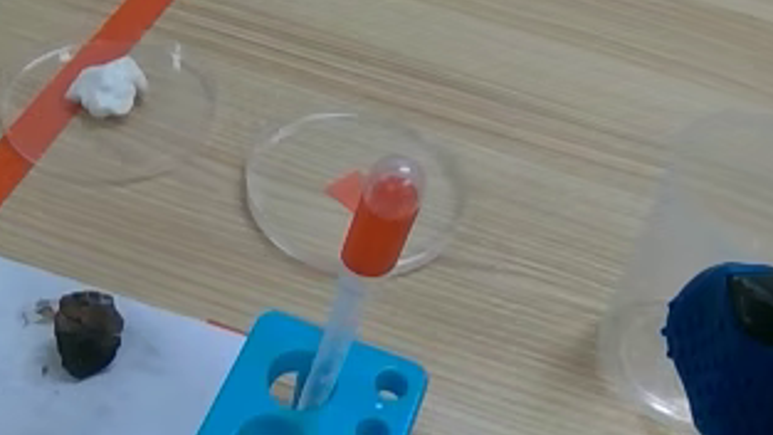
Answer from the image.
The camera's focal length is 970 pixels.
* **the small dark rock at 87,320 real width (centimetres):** 2.2
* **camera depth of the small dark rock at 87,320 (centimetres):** 32.6
